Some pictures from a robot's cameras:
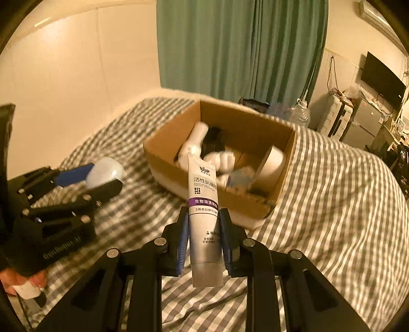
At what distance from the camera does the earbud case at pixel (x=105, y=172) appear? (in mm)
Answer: The camera depth at the earbud case at pixel (x=105, y=172) is 145 mm.
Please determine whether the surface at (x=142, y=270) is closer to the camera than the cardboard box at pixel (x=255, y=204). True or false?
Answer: true
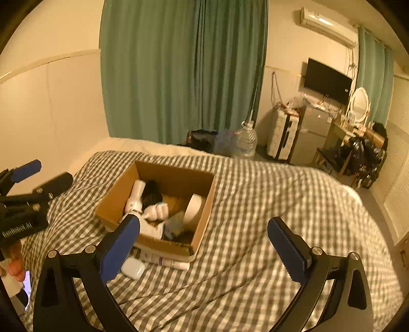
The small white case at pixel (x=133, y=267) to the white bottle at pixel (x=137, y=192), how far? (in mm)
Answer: A string stretched from the small white case at pixel (x=133, y=267) to the white bottle at pixel (x=137, y=192) would measure 192 mm.
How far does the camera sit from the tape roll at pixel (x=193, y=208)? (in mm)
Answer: The camera is separated from the tape roll at pixel (x=193, y=208) by 302 mm.
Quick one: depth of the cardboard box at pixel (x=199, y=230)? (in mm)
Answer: The estimated depth of the cardboard box at pixel (x=199, y=230) from the camera is 274 mm.
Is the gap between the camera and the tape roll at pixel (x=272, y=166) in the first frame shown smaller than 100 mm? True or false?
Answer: false
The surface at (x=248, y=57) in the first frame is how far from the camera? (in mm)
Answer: The distance from the camera to the surface at (x=248, y=57) in the first frame is 1628 mm.
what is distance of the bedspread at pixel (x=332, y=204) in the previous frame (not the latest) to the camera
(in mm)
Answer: The bedspread at pixel (x=332, y=204) in the previous frame (not the latest) is at a depth of 238 mm.
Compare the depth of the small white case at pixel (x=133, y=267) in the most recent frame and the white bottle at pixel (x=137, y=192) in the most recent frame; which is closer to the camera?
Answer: Comparing the small white case at pixel (x=133, y=267) in the most recent frame with the white bottle at pixel (x=137, y=192) in the most recent frame, the nearer to the camera is the small white case.
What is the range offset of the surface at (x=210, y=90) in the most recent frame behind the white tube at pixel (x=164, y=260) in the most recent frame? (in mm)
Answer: Depth-wise, the surface at (x=210, y=90) in the most recent frame exceeds the white tube at pixel (x=164, y=260) in the most recent frame by 1797 mm.
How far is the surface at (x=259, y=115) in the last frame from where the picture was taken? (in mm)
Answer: Measured from the camera, the surface at (x=259, y=115) in the last frame is 2049 mm away.
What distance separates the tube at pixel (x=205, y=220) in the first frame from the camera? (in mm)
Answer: From the look of it, the tube at pixel (x=205, y=220) in the first frame is 105 mm from the camera.
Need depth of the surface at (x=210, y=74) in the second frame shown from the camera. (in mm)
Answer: The surface at (x=210, y=74) in the second frame shown is at a depth of 1943 mm.
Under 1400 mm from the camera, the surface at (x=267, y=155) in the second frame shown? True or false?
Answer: false
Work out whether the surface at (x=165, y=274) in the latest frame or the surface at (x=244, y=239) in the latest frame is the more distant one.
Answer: Depth comparison of the surface at (x=165, y=274) in the latest frame and the surface at (x=244, y=239) in the latest frame: the farther is the surface at (x=244, y=239) in the latest frame.
